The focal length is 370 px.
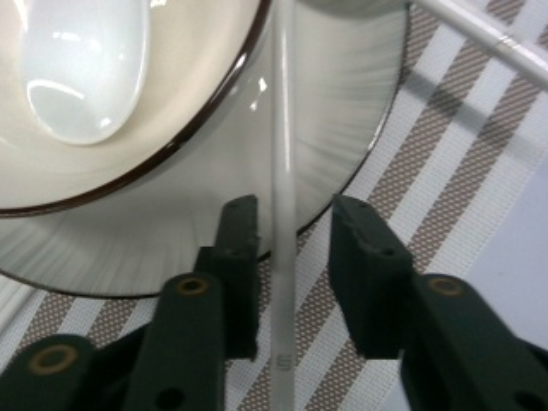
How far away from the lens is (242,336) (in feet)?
0.247

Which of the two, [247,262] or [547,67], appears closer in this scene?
[247,262]

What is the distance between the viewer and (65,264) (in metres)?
0.120

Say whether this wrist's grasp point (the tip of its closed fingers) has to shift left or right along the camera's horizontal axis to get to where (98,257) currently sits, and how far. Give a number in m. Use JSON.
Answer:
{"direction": "left", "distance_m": 0.065}

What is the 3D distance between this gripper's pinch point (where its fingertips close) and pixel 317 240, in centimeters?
3.5

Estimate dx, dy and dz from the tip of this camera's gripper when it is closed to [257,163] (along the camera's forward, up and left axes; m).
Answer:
(0.022, 0.022, 0.011)

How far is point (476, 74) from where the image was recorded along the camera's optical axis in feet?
0.462

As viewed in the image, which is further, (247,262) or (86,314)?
(86,314)

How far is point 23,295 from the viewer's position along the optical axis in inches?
5.56

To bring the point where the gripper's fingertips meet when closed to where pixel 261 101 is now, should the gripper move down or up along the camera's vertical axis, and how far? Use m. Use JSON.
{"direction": "up", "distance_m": 0.044}

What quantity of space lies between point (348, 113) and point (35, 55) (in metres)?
0.117

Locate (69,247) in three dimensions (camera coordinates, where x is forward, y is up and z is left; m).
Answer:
(0.126, -0.015, 0.071)

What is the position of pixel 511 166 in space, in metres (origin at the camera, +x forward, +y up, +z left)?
(0.143, 0.015, -0.090)

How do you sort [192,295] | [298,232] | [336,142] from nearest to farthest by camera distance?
[192,295]
[298,232]
[336,142]

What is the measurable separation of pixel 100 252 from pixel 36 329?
5.5 centimetres

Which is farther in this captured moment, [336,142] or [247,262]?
[336,142]

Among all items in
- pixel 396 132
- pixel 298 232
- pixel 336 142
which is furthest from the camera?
pixel 396 132

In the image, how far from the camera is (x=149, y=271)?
120 mm

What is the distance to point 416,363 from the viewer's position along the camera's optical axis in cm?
6.8

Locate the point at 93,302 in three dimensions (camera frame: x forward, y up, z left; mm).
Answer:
(147, -39, 73)

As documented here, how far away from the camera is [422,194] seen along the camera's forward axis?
0.472 ft

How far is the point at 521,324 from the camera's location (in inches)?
5.83

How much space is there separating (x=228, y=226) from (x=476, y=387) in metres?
0.055

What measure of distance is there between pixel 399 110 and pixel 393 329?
9.2 cm

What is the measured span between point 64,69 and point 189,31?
0.049 metres

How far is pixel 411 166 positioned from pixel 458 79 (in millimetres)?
36

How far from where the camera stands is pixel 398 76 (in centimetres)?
10.9
